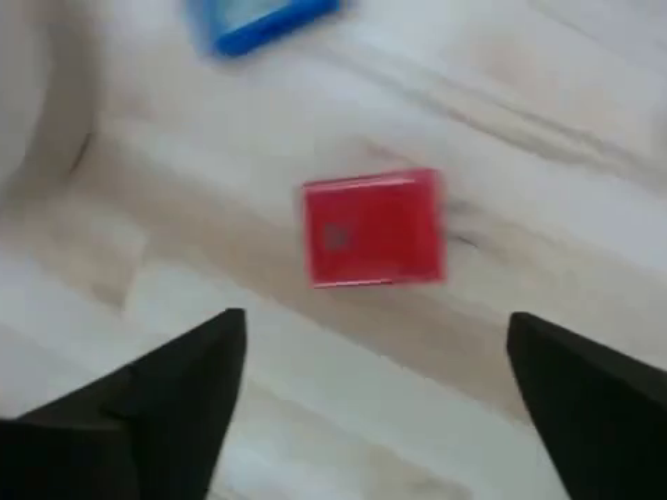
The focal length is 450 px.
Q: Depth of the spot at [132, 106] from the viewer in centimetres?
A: Around 21.3cm.
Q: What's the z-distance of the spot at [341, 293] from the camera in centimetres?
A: Around 20.9cm.
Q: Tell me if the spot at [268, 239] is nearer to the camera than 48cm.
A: Yep.
